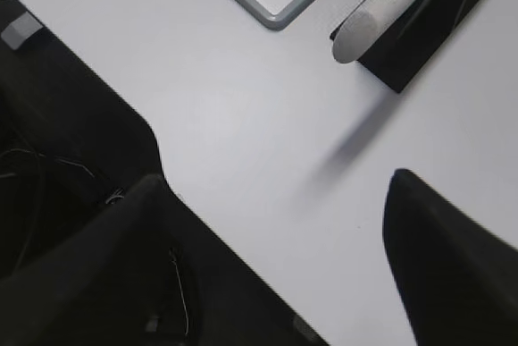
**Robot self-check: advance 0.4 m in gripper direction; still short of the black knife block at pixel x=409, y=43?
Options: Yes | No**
No

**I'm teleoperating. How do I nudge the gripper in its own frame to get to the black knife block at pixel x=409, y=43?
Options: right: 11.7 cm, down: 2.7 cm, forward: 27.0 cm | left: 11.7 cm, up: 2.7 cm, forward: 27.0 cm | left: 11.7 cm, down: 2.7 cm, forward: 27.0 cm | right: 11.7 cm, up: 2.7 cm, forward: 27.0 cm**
right: 11.7 cm, down: 2.7 cm, forward: 27.0 cm

